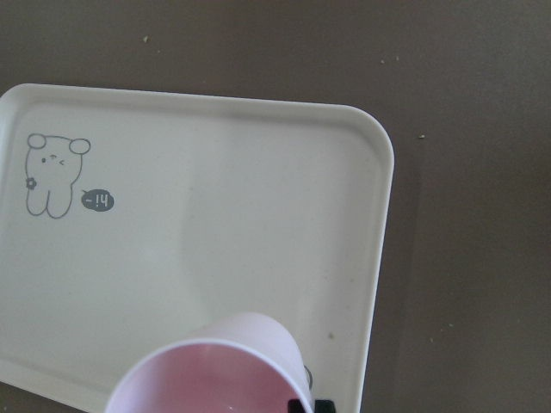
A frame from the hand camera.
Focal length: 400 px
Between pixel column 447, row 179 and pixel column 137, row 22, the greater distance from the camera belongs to pixel column 137, row 22.
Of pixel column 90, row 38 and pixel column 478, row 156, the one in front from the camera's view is pixel column 478, row 156.
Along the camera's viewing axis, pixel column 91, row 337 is 0.28 m out.
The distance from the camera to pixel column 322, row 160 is 0.25 m.
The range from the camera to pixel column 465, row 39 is 0.24 m.
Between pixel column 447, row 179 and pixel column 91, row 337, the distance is 0.26 m.
